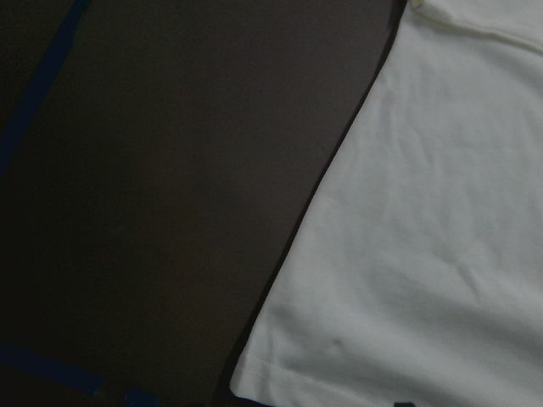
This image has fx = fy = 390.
- Given 100 mm, is point (x=320, y=205) nearer the camera than that? Answer yes or no.
- No
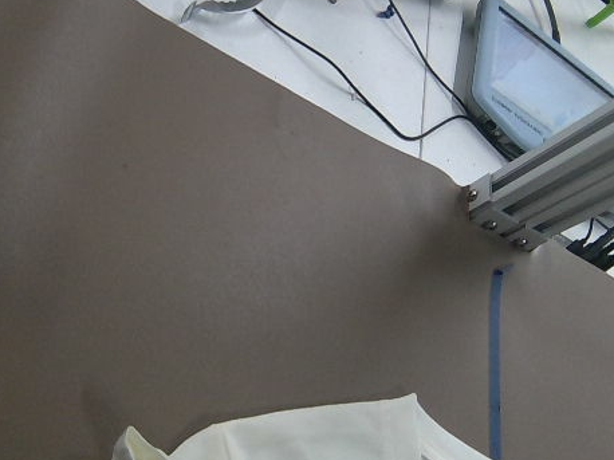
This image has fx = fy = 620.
- Given 680 mm, is point (x=193, y=259) nearer the camera than that? Answer yes or no.
- Yes
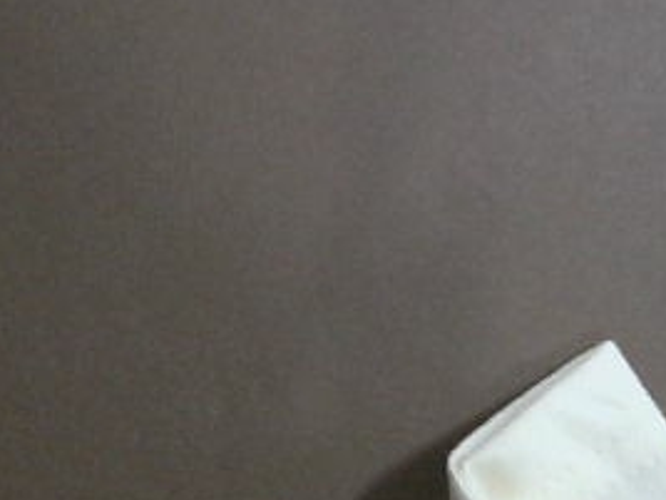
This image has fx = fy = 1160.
- Given 300 mm, is point (x=602, y=381) nearer the camera than that? Answer yes or no.
- Yes
